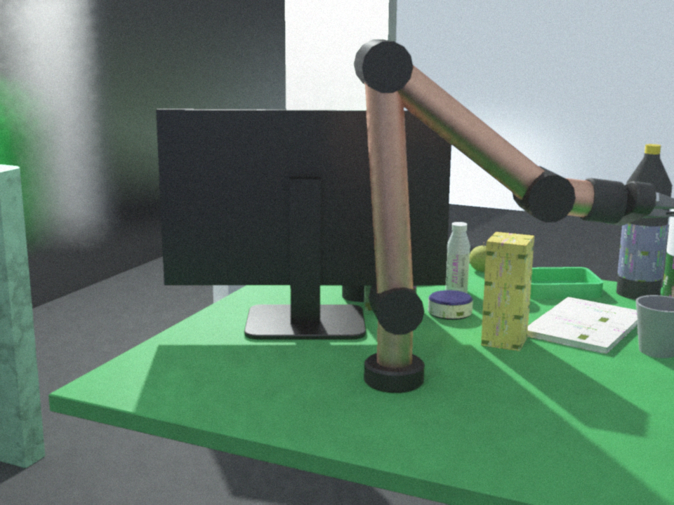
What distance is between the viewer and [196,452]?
2928 millimetres

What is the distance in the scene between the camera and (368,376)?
1.395 meters

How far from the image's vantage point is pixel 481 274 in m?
1.990

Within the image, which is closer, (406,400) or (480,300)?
(406,400)

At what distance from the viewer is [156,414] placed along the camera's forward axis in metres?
1.304

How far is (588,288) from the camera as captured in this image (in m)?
1.828

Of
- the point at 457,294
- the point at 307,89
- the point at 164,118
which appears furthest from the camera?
the point at 307,89

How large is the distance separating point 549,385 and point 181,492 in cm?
159.1

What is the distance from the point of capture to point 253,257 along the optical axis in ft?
5.366

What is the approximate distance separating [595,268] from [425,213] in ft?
11.924

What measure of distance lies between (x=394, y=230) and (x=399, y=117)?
0.166 metres

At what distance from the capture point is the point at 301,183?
1574 millimetres

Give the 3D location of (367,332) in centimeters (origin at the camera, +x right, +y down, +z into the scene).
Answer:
(5.6, 14.6, 163.2)

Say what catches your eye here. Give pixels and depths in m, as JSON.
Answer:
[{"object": "book", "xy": [584, 325], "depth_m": 1.645}, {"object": "can", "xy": [450, 304], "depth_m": 1.690}]

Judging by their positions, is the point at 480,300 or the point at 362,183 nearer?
the point at 362,183

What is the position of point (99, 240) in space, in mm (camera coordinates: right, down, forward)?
(-1237, -60, 4666)

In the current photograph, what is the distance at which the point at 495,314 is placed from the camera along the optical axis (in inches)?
61.04

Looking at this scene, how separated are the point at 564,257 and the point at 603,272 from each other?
0.326 meters
